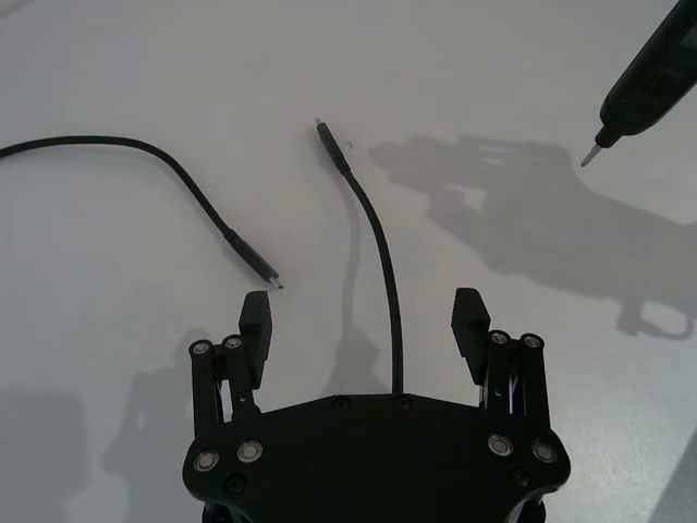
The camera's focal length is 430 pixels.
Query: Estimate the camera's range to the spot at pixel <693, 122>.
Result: 33.3 centimetres.
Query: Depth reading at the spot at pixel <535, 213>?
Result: 26.7 centimetres.
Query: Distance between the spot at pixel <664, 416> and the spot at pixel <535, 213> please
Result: 13.0 centimetres.
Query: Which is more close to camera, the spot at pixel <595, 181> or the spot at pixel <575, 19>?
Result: The spot at pixel <595, 181>.
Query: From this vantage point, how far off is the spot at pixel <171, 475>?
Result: 17.7 centimetres.
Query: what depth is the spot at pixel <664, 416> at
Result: 22.0 centimetres.
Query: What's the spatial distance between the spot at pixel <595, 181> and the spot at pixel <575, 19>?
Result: 18.9 centimetres.
